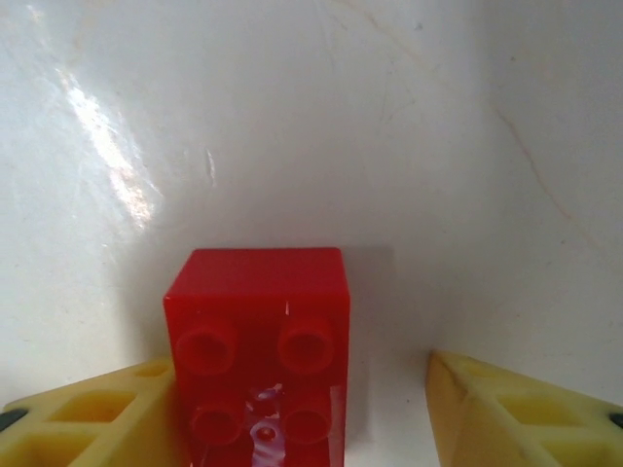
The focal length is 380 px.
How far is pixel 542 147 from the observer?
0.072 metres

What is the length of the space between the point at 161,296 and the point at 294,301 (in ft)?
0.119

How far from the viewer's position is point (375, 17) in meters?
0.064

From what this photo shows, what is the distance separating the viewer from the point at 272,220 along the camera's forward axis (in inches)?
3.04

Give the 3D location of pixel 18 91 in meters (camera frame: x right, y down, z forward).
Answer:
(-0.052, -0.025, 0.067)

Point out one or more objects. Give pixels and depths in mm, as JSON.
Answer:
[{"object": "red lego", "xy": [258, 341], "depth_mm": 65}]

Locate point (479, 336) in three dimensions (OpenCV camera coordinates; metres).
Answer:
(0.040, 0.024, 0.089)

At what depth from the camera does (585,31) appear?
0.065 metres

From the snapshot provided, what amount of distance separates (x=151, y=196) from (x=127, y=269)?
1.8 cm

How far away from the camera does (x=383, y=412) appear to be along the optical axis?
0.319ft

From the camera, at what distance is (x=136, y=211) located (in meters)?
0.076

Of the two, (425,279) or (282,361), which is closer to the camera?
(282,361)

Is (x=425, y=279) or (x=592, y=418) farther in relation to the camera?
(x=425, y=279)

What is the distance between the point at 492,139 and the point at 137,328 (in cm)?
8.5

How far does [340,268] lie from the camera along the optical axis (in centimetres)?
7.1

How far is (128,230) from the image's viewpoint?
78 mm

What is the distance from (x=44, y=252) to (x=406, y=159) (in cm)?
7.6
